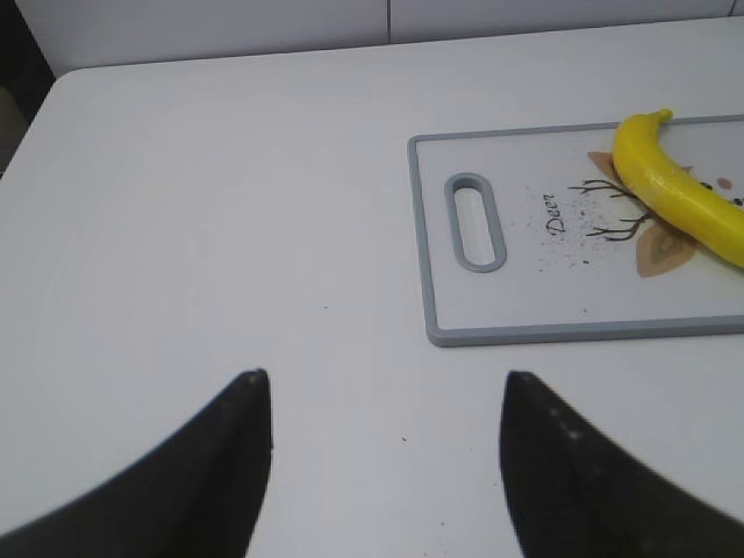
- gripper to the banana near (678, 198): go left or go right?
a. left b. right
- b
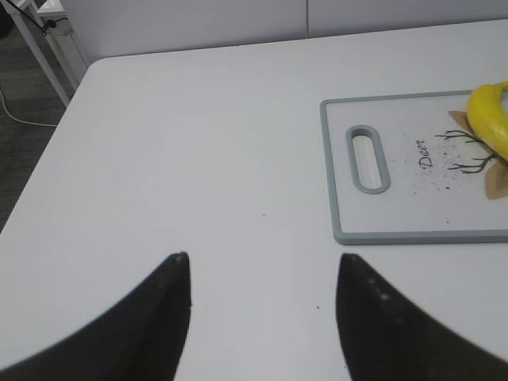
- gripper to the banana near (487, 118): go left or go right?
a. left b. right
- b
